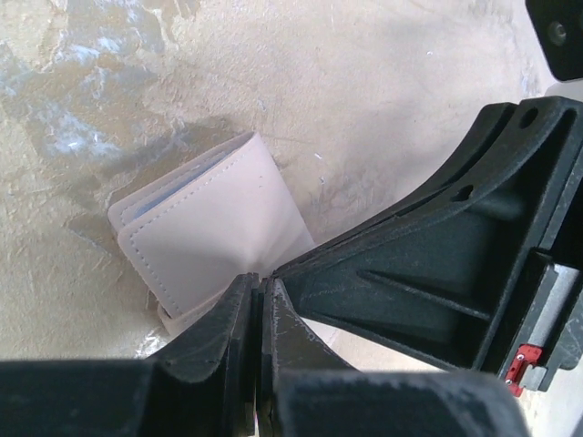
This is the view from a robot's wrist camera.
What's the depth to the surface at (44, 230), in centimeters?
13.5 cm
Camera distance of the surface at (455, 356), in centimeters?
14.8 cm
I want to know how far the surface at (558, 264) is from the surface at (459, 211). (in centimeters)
3.4 cm
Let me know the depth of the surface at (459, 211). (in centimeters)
13.6 cm
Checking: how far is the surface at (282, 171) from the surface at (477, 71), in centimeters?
23.3 cm
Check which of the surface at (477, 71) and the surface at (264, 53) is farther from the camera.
The surface at (477, 71)
